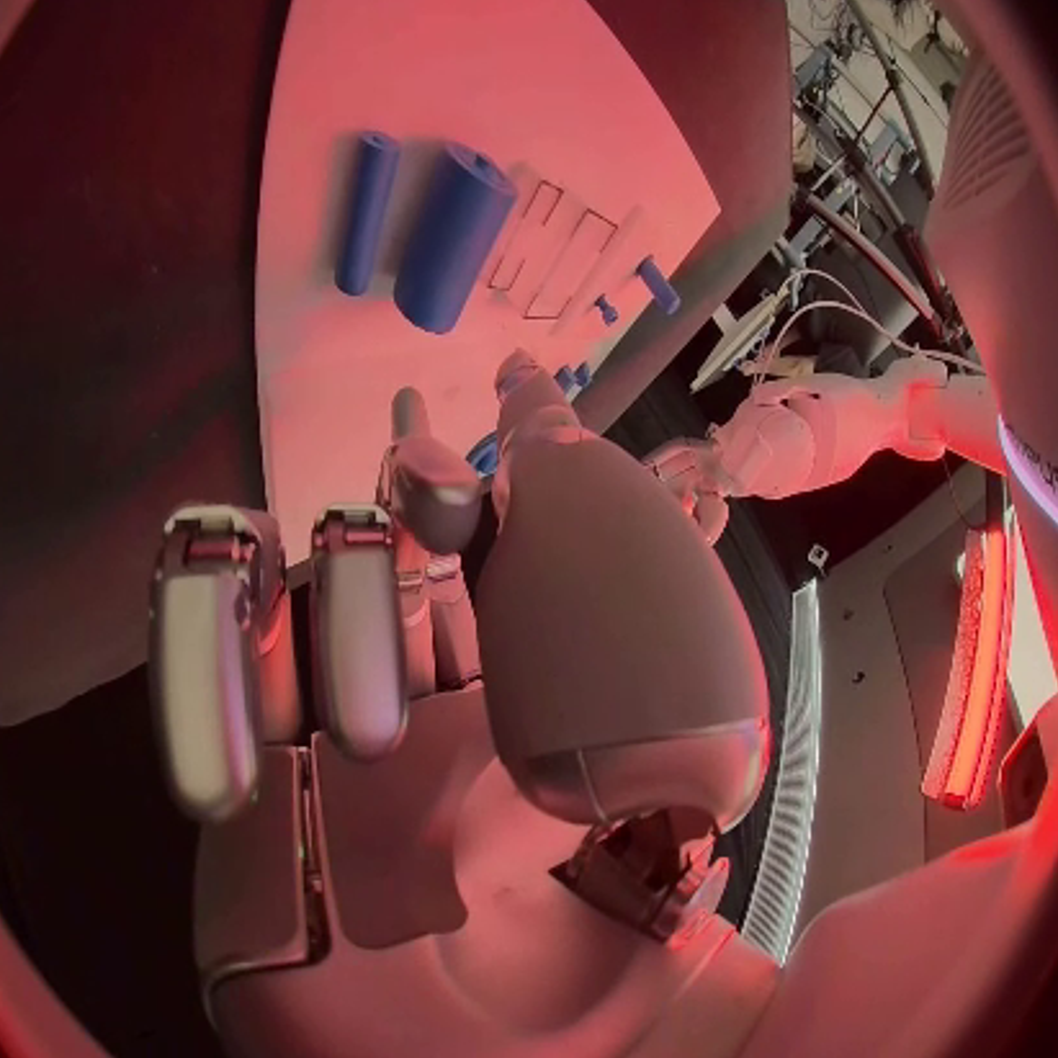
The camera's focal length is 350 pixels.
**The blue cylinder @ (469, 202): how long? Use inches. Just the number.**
2.4

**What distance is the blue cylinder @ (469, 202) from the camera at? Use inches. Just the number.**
4.3

